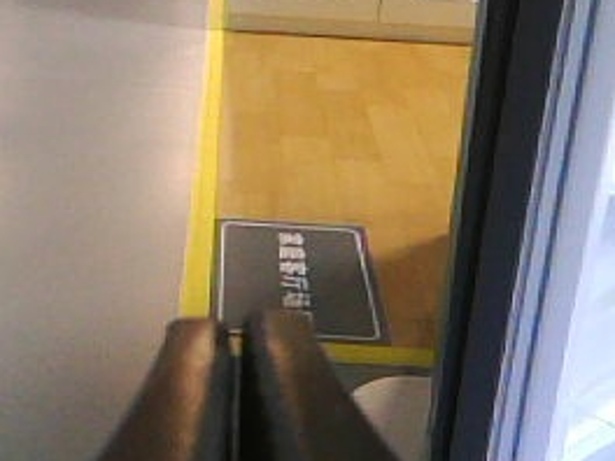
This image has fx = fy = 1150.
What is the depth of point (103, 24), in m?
3.522
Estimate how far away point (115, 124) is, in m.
2.750
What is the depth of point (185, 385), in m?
0.100
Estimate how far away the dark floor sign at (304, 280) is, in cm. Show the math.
Real size: about 29.3 cm
Edge pixels: (216, 275), (377, 285)
Apparent size = sqrt((377 - 216)^2 + (285 - 275)^2) = 161 px
Depth = focal length * real size / apparent size = 1150 * 29.3 / 161 = 209.3 cm
